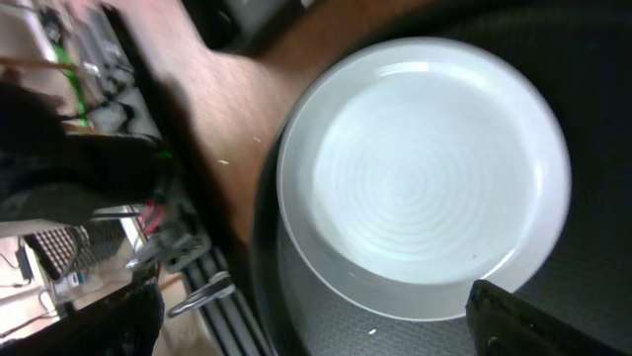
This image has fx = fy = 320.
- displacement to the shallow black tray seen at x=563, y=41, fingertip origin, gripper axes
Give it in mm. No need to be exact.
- Right 151 mm, up 66 mm, forward 138 mm.
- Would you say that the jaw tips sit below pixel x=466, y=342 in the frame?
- No.
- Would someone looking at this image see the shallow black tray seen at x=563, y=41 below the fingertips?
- No.
